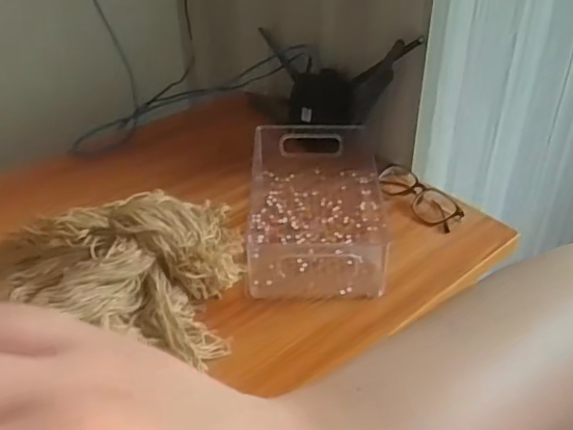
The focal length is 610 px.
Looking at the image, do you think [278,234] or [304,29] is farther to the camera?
[304,29]

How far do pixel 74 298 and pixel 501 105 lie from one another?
2.351ft

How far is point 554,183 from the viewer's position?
130.7 cm

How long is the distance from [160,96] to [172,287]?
0.494 m

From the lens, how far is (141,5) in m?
1.035

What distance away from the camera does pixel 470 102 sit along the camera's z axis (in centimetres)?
89.4

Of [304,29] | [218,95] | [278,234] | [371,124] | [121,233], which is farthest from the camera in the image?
[218,95]

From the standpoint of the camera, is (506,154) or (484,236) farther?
(506,154)

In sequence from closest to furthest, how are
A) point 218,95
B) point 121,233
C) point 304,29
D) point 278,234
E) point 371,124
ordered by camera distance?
point 121,233 < point 278,234 < point 371,124 < point 304,29 < point 218,95

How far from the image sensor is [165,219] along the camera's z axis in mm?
611

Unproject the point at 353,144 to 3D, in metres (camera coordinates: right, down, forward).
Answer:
(0.092, -0.096, 0.824)

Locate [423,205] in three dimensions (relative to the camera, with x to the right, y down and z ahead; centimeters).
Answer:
(18.0, -1.3, 78.9)

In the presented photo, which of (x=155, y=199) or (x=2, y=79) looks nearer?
(x=155, y=199)

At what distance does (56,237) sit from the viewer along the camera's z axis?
0.588 metres

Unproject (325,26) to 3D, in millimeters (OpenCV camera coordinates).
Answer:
(56, -272, 871)

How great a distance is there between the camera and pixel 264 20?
0.968 m

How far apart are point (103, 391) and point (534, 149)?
1.130 m

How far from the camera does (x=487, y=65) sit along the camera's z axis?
0.874 m

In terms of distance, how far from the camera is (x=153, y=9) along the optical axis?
1.042 meters

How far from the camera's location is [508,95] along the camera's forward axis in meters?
0.953

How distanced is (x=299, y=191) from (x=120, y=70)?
0.417 metres

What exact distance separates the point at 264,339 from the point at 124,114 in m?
0.549

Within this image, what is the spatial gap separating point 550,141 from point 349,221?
0.614 metres
